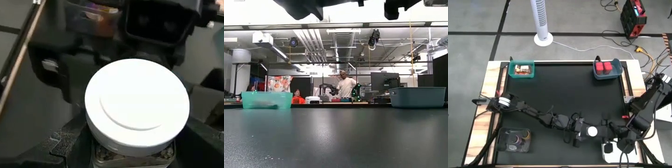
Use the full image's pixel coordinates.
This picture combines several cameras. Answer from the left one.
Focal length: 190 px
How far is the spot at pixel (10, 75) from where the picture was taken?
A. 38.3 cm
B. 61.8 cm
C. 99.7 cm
A
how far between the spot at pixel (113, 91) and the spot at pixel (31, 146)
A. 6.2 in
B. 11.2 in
B
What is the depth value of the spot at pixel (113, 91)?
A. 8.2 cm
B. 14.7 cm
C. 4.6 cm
A
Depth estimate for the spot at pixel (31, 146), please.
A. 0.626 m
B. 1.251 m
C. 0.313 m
C
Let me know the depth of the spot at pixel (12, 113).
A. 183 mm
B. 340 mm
B
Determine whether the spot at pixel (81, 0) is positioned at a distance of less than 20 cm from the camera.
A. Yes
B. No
B
